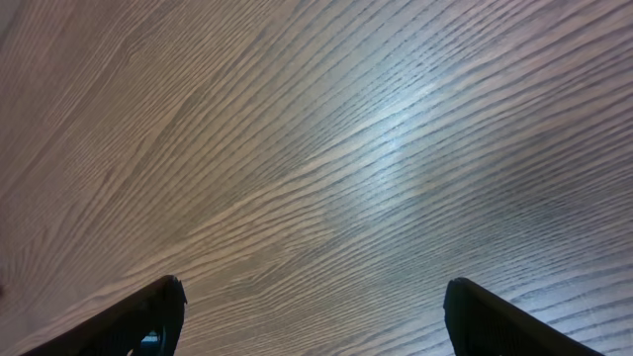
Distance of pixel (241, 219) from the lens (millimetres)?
326 millimetres
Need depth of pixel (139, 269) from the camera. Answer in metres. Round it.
0.40 metres
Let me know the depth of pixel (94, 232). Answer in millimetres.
427 millimetres
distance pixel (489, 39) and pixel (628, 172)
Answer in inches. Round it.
5 inches
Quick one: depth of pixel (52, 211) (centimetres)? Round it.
46 centimetres
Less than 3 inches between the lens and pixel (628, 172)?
no
